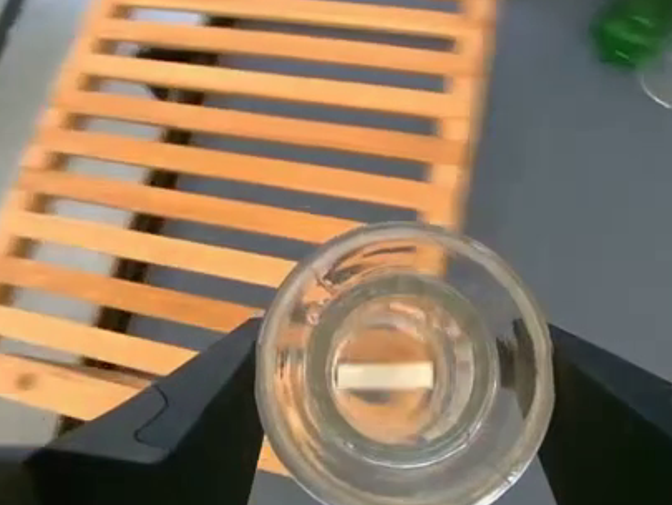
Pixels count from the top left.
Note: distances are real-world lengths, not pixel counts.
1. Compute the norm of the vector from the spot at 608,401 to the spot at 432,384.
2.5 cm.
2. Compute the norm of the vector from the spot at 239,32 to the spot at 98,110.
9.5 cm.
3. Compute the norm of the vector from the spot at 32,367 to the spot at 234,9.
23.1 cm.
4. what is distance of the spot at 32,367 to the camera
27.2 cm.
